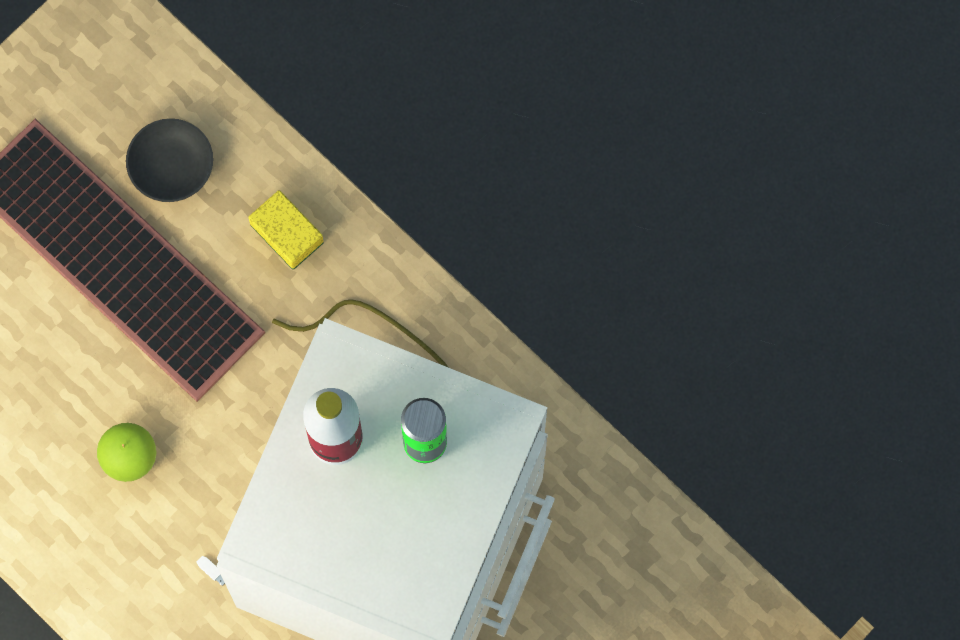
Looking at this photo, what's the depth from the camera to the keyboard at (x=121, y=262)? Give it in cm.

I'd estimate 411 cm.

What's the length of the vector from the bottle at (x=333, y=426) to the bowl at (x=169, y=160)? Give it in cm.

Somewhere around 71 cm.

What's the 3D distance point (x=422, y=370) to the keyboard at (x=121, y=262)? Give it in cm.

I'd say 56 cm.

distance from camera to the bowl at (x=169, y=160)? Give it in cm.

Around 415 cm.

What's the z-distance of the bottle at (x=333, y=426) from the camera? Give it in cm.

Maybe 358 cm.

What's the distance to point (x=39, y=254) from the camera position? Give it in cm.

About 412 cm.

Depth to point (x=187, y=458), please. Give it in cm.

It's about 406 cm away.

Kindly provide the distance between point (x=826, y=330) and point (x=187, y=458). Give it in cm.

It comes to 136 cm.

